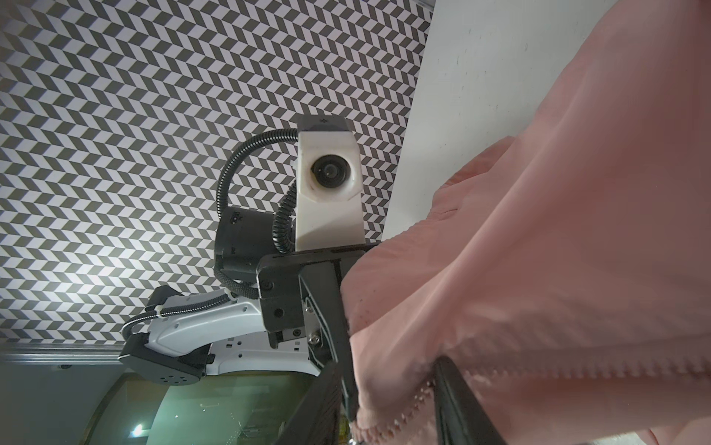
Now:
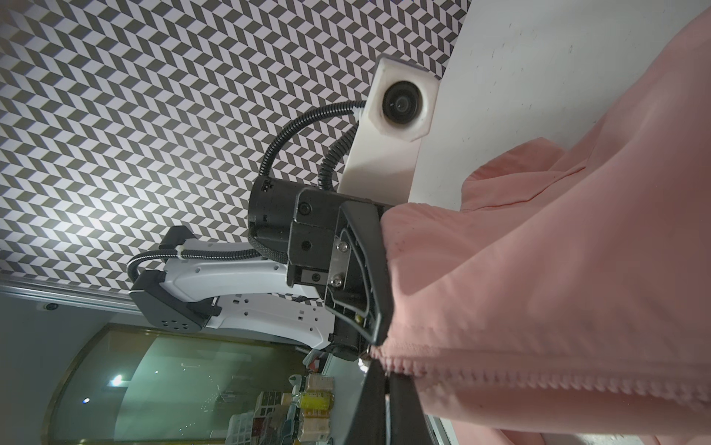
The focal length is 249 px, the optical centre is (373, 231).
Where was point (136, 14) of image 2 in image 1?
[114, 76]
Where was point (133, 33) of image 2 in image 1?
[112, 94]
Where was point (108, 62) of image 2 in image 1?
[92, 124]
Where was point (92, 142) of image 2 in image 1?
[84, 201]
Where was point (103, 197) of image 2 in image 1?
[99, 253]
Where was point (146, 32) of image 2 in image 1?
[125, 91]
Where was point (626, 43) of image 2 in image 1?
[574, 35]
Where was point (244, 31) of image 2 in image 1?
[218, 75]
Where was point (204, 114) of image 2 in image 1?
[189, 159]
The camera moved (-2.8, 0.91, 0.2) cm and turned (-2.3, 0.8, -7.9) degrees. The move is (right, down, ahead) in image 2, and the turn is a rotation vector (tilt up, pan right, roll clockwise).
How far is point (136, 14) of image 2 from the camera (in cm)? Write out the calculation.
Match in image 1: (114, 76)
Lens distortion: small, but non-square pixels can throw off triangulation
Depth ≈ 48.4 cm
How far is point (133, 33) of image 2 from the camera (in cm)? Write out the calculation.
Match in image 1: (112, 94)
Lens distortion: small, but non-square pixels can throw off triangulation
Depth ≈ 49.2 cm
